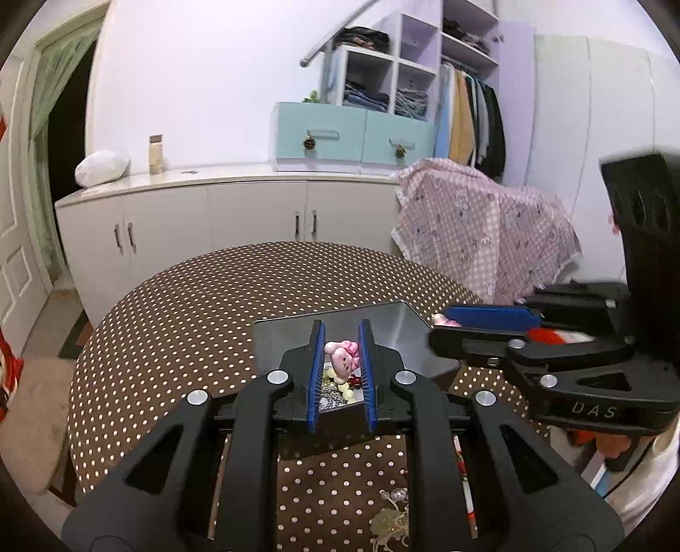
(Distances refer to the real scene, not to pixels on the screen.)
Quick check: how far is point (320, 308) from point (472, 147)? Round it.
47in
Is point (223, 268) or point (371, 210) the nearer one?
point (223, 268)
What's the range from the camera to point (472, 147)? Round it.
43in
